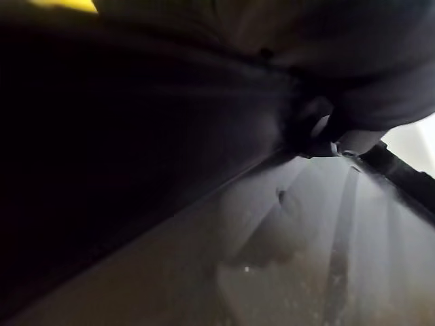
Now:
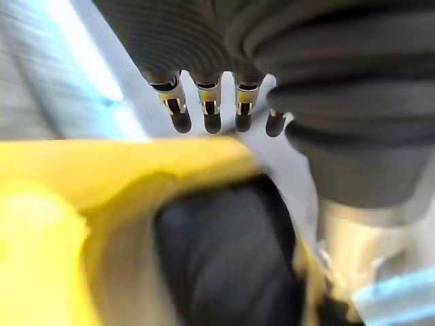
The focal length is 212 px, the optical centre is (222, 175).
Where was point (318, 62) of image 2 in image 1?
on the gripper
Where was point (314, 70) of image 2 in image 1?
on the gripper
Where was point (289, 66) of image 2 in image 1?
on the gripper
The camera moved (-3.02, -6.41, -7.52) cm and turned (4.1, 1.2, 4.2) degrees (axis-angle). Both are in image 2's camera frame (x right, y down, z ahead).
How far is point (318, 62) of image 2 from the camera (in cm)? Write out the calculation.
Match in image 1: it moves with the camera, so can't triangulate
Depth ≈ 5.8 cm
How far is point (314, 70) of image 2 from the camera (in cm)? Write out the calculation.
Match in image 1: it moves with the camera, so can't triangulate
Depth ≈ 6.2 cm
